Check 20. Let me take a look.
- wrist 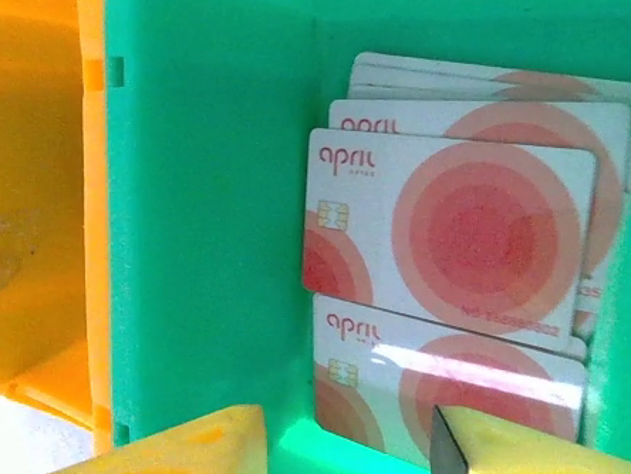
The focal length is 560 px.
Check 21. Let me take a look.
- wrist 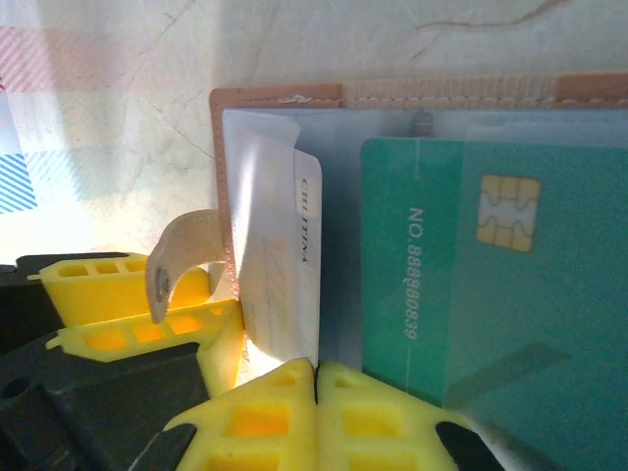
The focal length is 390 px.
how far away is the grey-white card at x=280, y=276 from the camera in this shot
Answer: 10.9 cm
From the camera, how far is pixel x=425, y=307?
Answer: 7.1 cm
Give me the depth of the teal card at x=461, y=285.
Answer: 6.4 cm
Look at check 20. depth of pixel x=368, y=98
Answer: 17.0 cm
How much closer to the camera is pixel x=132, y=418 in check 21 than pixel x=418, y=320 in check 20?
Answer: 6.8 cm
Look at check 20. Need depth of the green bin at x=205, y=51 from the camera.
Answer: 14.0 cm
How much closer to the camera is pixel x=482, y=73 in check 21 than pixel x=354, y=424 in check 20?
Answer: 12.9 cm
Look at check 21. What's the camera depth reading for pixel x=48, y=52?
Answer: 28.6 cm
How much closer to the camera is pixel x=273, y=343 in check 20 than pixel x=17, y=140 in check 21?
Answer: 39.1 cm
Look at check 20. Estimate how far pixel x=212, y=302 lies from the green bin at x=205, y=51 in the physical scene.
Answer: 6.7 cm
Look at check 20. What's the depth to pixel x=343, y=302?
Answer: 18.4 cm
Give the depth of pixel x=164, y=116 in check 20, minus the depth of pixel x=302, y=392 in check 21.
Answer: 5.9 cm
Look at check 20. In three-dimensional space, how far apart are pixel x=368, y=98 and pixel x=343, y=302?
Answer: 6.6 cm
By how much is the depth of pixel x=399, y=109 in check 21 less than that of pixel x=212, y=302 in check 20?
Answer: 8.0 cm
